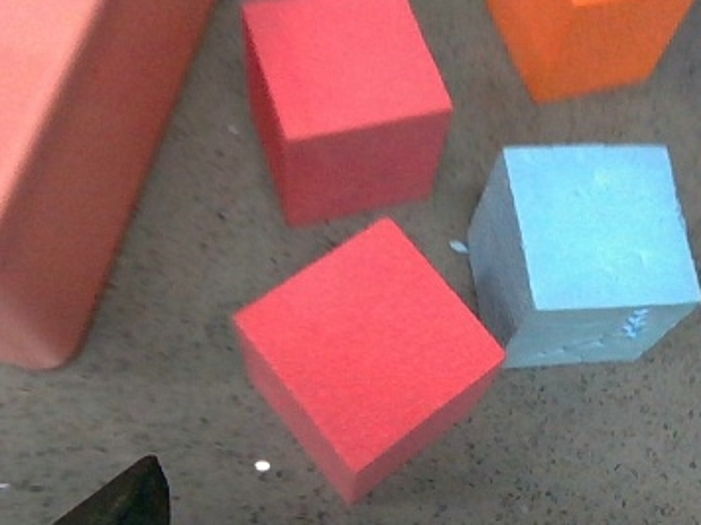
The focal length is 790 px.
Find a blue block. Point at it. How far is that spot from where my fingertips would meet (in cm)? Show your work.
Where the fingertips would meet: pixel (486, 513), depth ~ 10.2 cm
Blue block: pixel (583, 266), depth ~ 24.9 cm
Ahead = object depth - fingertip depth = 24.9 - 10.2 = 14.7 cm
Right of the fingertips ~ 4.4 cm
Down from the fingertips ~ -4.7 cm
Straight-line distance = sqrt(ahead**2 + right**2 + down**2) = sqrt(14.7**2 + 4.4**2 + (-4.7)**2) = 16.0 cm
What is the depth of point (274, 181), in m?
0.313
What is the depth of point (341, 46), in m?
0.269
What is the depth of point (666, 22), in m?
0.325
